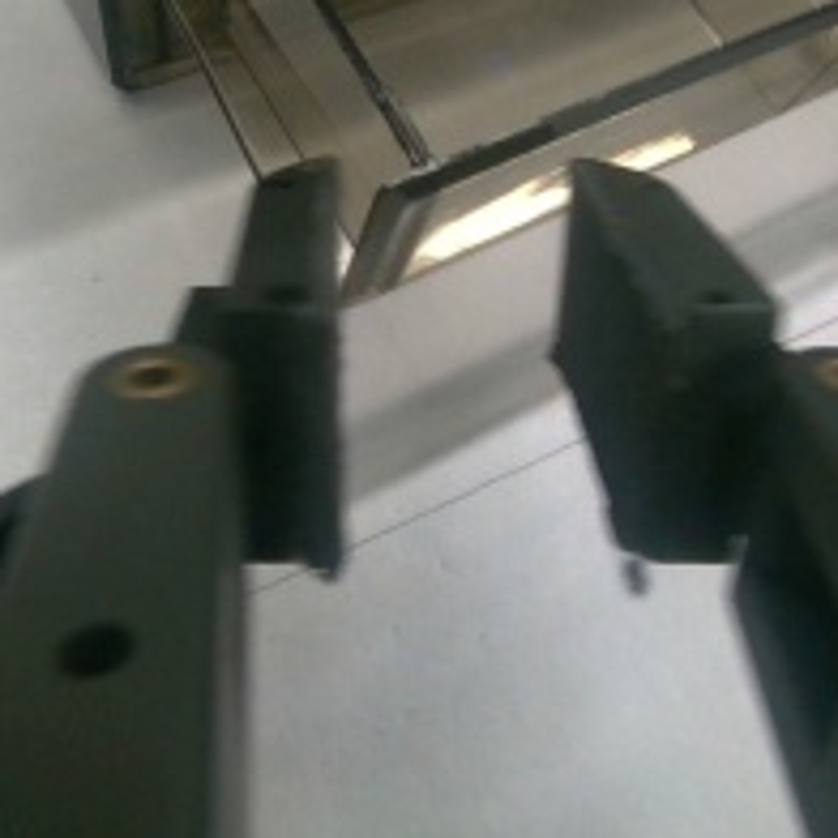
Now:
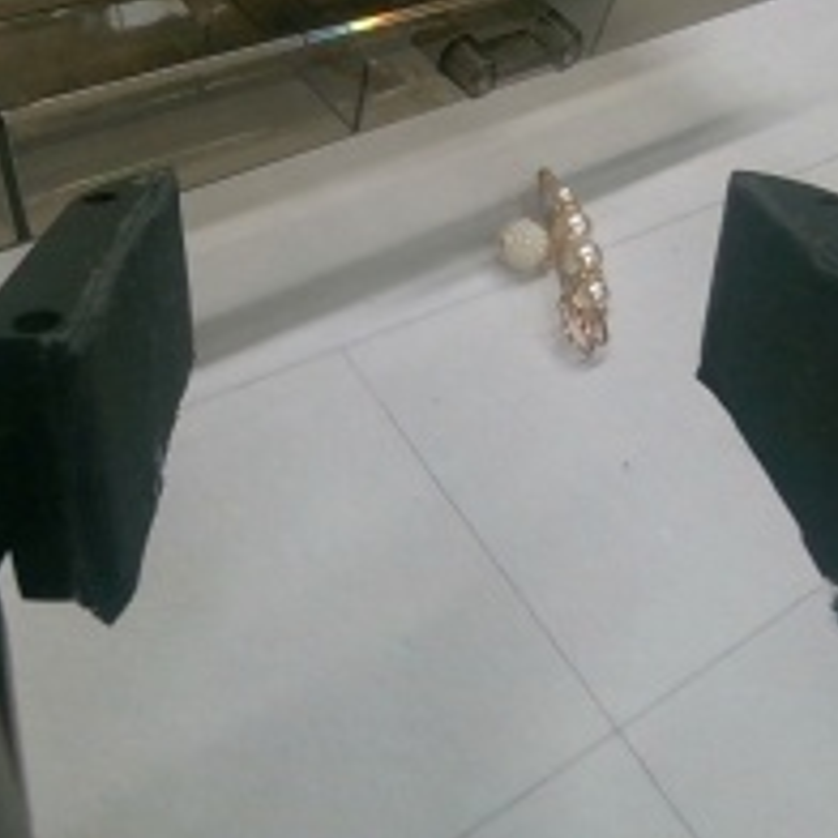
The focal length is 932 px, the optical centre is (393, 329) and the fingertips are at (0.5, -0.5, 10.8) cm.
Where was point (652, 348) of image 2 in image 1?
out of view
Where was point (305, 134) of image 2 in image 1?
[723, 123]
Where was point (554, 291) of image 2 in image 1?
out of view
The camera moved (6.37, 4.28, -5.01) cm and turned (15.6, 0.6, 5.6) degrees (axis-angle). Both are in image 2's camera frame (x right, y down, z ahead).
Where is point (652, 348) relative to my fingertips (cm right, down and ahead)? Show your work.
Same point in image 1: out of view, so can't triangulate
Depth ≈ 21.2 cm
Right of the camera = (x - centre x) × depth / focal length = (652 - 393) × 21.2 / 932 = 5.9 cm
Down from the camera = (y - centre y) × depth / focal length = (348 - 329) × 21.2 / 932 = 0.4 cm
Offset = (right, down, depth) - fingertips = (5.9, 0.4, 21.2) - (0.5, -0.5, 10.8) = (5.4, 0.9, 10.4) cm
Between the fingers? no
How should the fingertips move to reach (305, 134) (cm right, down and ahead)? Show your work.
Same point in image 1: (723, 123)
Lens distortion: small
Corrected for the turn = (723, 123) rotated by (-15.6, -0.6, -5.6) degrees = (695, 350)
Shift in x = 695 - 305 = 390 px
Pixels from centre = 695 - 393 = 302 px
Depth = (focal length × move right - pixels from centre × move ahead) / shift = (932 × 6.37 - 302 × (-5.01)) / 390 = (5936.84 - (-1513.02)) / 390 = 7449.86 / 390 = 19.1 cm
Right of the camera = (x - centre x) × depth / focal length = (305 - 393) × 19.1 / 932 = -1.8 cm
Down from the camera = (y - centre y) × depth / focal length = (134 - 329) × 19.1 / 932 = -4.0 cm
Offset = (right, down, depth) - fingertips = (-1.8, -4.0, 19.1) - (0.5, -0.5, 10.8) = (-2.3, -3.5, 8.3) cm
Between the fingers? no
